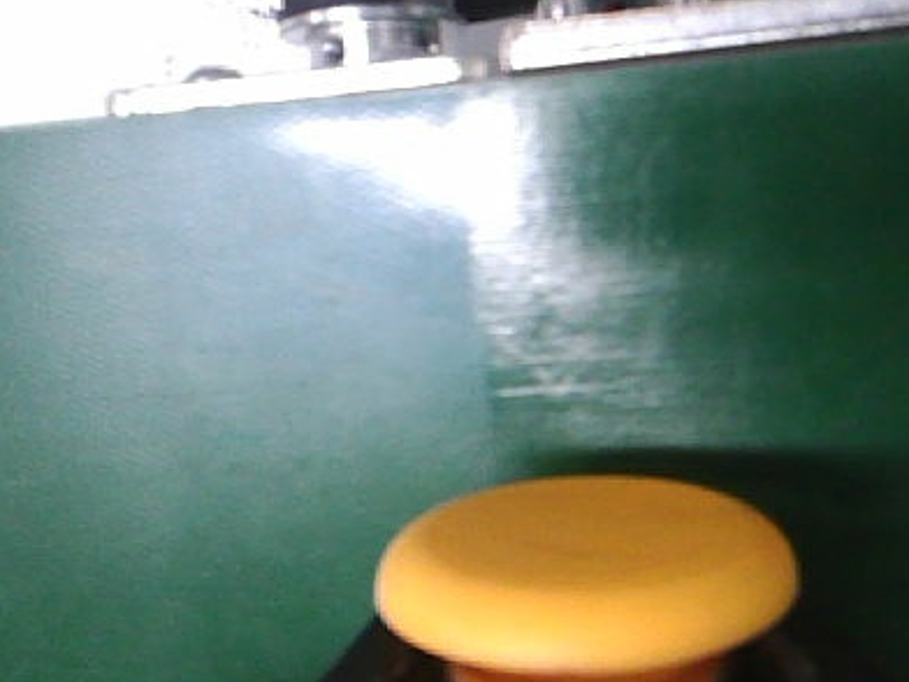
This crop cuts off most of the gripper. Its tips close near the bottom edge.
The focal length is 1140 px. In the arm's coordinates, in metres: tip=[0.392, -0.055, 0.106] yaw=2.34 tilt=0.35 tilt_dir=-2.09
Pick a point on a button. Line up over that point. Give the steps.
Button: at (585, 574)
Going straight down, the gripper lands at: (610, 662)
Error right in the picture ≈ 0.000 m
Error up in the picture ≈ 0.015 m
Picture right, in the arm's axes = (cos(yaw), sin(yaw)) = (cos(2.34), sin(2.34)) = (-0.696, 0.718)
Picture up, in the arm's axes = (-sin(yaw), cos(yaw)) = (-0.718, -0.696)
Move = error right · picture right + error up · picture up = 0.000 · (-0.696, 0.718) + 0.015 · (-0.718, -0.696) = (-0.011, -0.010) m
Target = tip + move = (0.392, -0.055) + (-0.011, -0.010) = (0.381, -0.065) m
Distance to move = √((-0.011)² + (-0.010)²) = 0.015 m
Lined up to begin with (within 0.02 m)? 0.015 < 0.02, so yes
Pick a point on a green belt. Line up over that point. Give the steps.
Green belt: at (126, 400)
Going straight down, the gripper lands at: (610, 662)
Error right in the picture ≈ -0.061 m
Error up in the picture ≈ 0.027 m
Picture right, in the arm's axes = (cos(yaw), sin(yaw)) = (cos(2.34), sin(2.34)) = (-0.696, 0.718)
Picture up, in the arm's axes = (-sin(yaw), cos(yaw)) = (-0.718, -0.696)
Move = error right · picture right + error up · picture up = -0.061 · (-0.696, 0.718) + 0.027 · (-0.718, -0.696) = (0.023, -0.063) m
Target = tip + move = (0.392, -0.055) + (0.023, -0.063) = (0.415, -0.118) m
Distance to move = √(0.023² + (-0.063)²) = 0.067 m
Lined up to begin with (within 0.02 m)? 0.067 ≥ 0.02, so no
